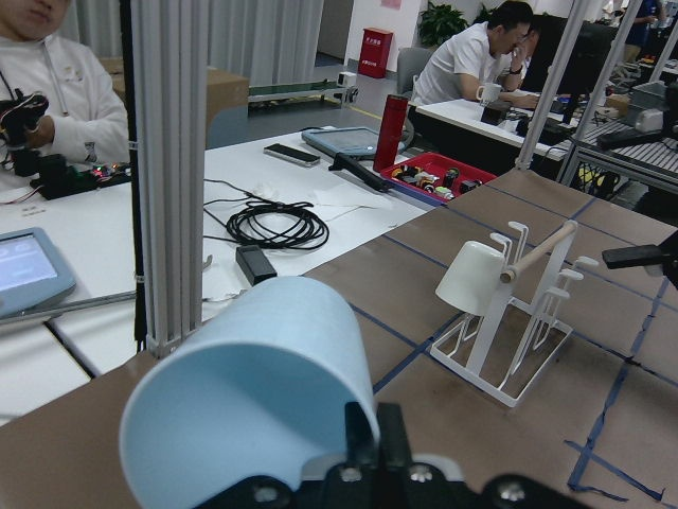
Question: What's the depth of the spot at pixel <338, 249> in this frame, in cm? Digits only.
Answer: 106.6

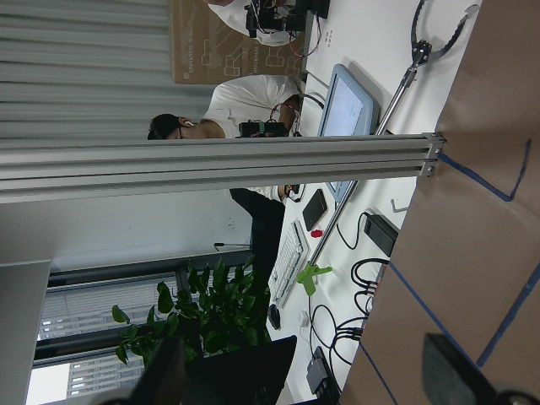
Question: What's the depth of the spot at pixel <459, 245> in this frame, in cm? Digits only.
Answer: 58.5

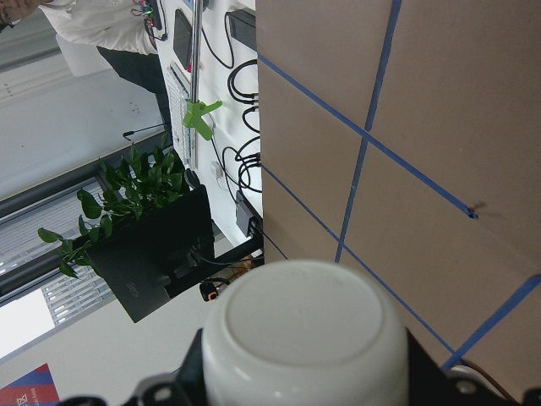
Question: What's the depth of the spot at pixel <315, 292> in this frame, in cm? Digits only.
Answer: 11.6

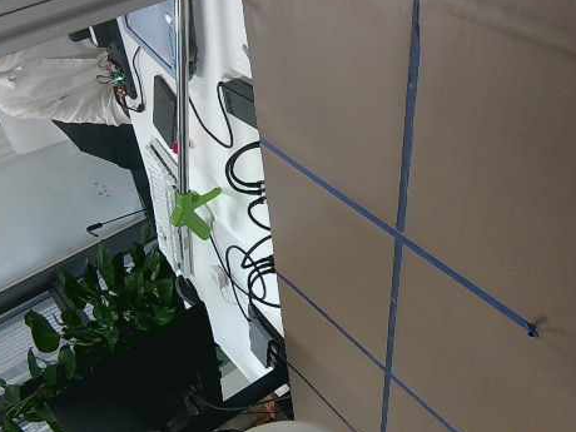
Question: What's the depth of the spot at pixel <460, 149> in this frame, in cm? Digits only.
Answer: 46.2

